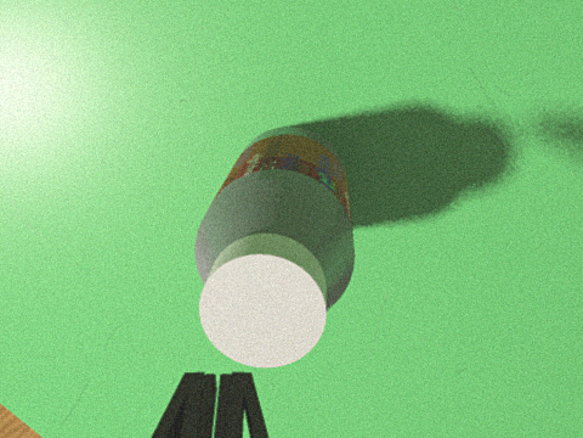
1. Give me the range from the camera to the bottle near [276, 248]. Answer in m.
0.136 m
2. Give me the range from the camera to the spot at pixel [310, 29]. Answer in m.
0.217 m
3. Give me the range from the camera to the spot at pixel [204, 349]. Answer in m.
0.268 m
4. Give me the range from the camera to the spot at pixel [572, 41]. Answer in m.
0.214 m
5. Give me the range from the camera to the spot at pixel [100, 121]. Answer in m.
0.234 m
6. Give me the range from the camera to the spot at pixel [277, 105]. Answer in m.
0.228 m
